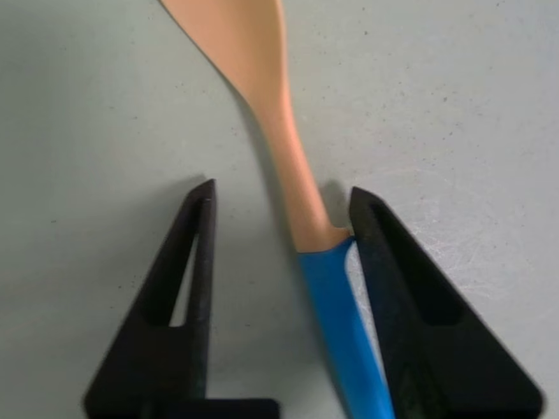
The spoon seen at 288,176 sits 5 inches from the camera.
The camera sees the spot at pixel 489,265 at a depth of 5 inches.
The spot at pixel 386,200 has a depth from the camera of 5 inches.
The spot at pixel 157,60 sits 4 inches from the camera.
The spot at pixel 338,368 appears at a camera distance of 5 inches.
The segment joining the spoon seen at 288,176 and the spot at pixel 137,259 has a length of 2 inches.
